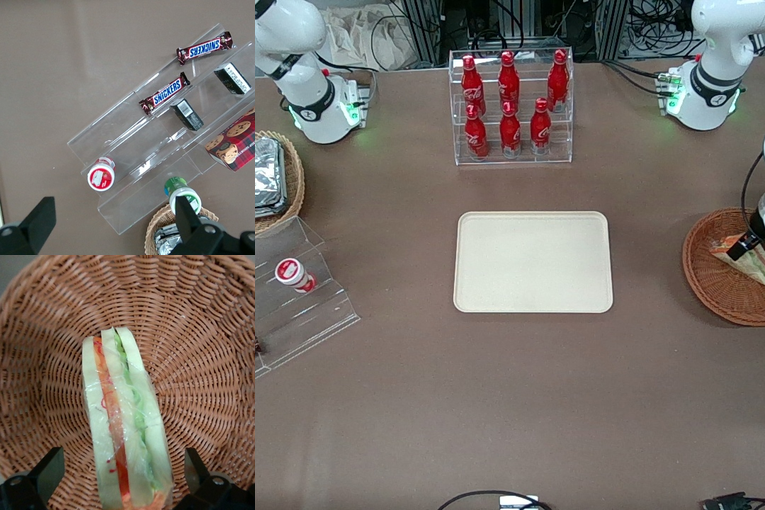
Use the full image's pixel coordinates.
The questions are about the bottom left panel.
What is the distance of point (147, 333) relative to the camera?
0.211 m

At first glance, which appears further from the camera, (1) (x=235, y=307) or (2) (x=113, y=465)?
(1) (x=235, y=307)

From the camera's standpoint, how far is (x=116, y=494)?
118 millimetres

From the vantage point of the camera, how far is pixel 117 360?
172 millimetres

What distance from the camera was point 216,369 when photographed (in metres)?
0.205

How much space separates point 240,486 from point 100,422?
0.505 ft

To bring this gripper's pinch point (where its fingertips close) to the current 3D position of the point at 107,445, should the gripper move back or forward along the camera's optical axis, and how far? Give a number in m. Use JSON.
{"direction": "back", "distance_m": 0.035}

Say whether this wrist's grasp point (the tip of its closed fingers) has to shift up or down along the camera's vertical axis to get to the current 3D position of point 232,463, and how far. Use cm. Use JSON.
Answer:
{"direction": "down", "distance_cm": 2.8}

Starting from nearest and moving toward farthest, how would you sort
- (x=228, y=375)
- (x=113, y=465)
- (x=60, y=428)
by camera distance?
1. (x=113, y=465)
2. (x=228, y=375)
3. (x=60, y=428)

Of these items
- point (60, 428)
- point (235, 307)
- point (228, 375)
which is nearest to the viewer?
point (235, 307)

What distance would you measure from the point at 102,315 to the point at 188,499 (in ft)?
0.601

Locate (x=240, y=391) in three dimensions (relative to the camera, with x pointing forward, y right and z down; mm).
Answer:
(210, 120, 9)

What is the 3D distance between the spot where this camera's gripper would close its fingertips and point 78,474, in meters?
0.104

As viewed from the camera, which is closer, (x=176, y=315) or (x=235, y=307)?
(x=235, y=307)

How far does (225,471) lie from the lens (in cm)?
20.4

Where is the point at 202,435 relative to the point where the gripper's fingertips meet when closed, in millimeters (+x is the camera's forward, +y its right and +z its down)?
(53, 82, 3)

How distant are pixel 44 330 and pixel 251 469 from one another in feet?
0.803

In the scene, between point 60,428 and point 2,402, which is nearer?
point 2,402

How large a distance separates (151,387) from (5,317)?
0.448ft

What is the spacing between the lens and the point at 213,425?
0.212 metres

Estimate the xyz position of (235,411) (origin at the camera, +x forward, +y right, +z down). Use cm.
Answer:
(21.2, 11.6, 3.1)

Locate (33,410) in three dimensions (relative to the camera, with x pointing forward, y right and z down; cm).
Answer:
(23.0, -10.2, 3.0)

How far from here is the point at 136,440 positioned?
0.127 meters

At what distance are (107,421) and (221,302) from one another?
0.149 m

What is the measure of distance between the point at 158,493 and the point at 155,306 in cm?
16.8

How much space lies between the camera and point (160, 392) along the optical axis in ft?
0.709

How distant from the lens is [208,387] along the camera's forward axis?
21.0 cm
